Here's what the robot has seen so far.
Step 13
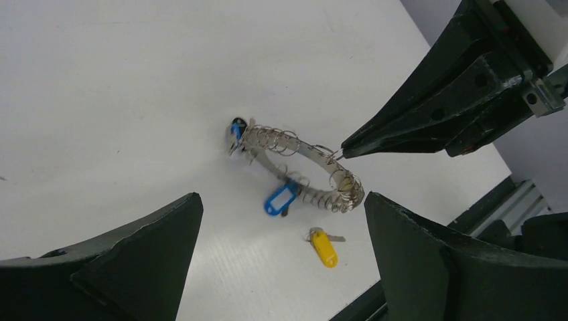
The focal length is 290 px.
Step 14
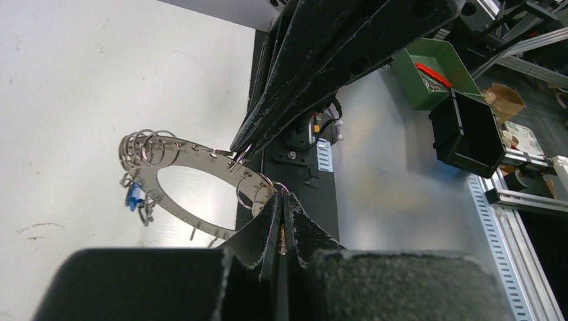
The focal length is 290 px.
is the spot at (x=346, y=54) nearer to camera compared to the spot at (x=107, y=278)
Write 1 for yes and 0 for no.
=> 0
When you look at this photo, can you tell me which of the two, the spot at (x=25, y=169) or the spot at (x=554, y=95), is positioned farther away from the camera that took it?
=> the spot at (x=554, y=95)
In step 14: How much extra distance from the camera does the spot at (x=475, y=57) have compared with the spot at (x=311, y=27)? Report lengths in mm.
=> 1559 mm
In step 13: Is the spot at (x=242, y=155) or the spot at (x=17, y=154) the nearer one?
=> the spot at (x=17, y=154)
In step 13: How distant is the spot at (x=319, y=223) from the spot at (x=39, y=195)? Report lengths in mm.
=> 302 mm
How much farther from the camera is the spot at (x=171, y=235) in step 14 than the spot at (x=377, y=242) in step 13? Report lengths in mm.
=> 255 mm
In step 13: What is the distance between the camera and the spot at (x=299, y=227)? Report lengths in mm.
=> 370 mm
